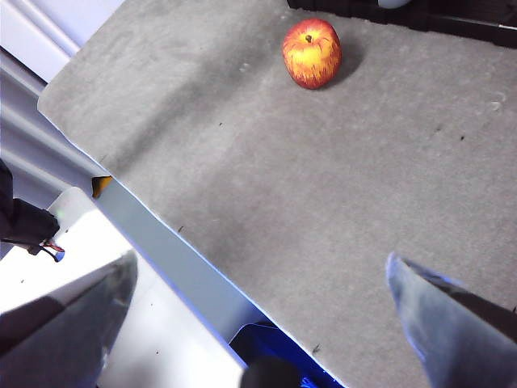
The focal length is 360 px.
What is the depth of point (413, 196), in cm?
35.2
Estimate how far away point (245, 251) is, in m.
0.400
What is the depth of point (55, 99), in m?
0.721
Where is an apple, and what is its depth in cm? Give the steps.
Position in the image: (311, 50)
Edges: (298, 24), (326, 82)
Apparent size = √((326 - 298)² + (82 - 24)²) = 64 px
Real size ≈ 7.5 cm
Distance = focal length × real size / apparent size = 360 × 7.5 / 64 = 42.2 cm
